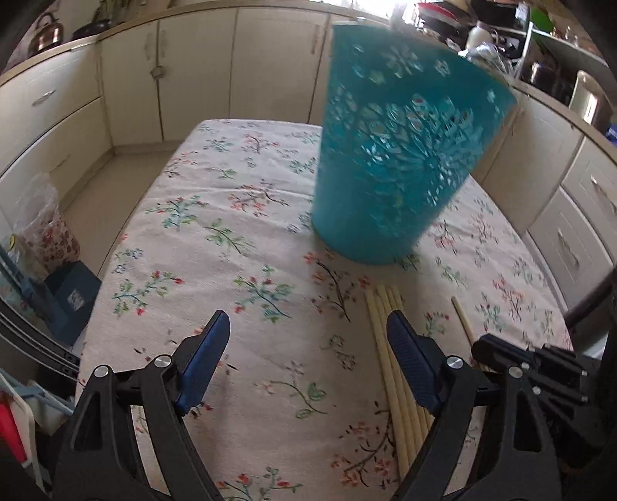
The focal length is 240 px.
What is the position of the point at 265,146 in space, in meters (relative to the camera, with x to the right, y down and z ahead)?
(-0.054, -0.134, 0.283)

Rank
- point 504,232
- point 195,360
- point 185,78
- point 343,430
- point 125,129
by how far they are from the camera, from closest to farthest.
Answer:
point 195,360
point 343,430
point 504,232
point 185,78
point 125,129

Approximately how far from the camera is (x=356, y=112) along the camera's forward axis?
0.11m

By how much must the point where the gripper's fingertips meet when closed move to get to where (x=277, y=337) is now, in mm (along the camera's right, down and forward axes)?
(-17, 17, 3)

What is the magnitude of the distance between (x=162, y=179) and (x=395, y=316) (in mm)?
244

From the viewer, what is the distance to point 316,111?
0.94 metres

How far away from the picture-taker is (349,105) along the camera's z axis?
0.11 metres

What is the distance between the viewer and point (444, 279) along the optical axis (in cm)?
18.7

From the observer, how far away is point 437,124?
8.9 cm

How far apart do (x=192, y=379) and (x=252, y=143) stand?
287mm

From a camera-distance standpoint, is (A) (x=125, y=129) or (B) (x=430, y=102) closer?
(B) (x=430, y=102)

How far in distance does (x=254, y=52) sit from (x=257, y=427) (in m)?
1.10

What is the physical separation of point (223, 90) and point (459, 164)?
1071 mm

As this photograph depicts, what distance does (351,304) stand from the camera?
0.518 ft

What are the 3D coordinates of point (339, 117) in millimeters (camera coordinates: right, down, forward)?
(18, -76, 120)

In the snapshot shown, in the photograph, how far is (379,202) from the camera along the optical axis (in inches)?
5.43

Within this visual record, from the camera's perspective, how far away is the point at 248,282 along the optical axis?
15.5cm

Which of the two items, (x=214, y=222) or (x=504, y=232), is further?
(x=504, y=232)

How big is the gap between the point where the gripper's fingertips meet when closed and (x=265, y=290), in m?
0.04

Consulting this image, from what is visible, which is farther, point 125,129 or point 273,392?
point 125,129

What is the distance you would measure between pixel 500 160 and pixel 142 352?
1139mm

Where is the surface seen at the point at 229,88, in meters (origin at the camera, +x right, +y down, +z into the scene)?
(-0.338, -0.707, 0.817)

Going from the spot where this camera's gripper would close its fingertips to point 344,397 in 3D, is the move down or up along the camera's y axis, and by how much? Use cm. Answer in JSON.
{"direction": "down", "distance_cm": 4.8}

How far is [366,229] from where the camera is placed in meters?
0.16

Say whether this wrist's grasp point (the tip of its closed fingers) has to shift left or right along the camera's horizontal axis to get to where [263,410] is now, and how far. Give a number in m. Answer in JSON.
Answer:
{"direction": "left", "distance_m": 0.023}

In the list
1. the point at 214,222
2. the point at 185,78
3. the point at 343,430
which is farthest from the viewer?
the point at 185,78

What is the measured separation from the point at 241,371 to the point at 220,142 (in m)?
0.27
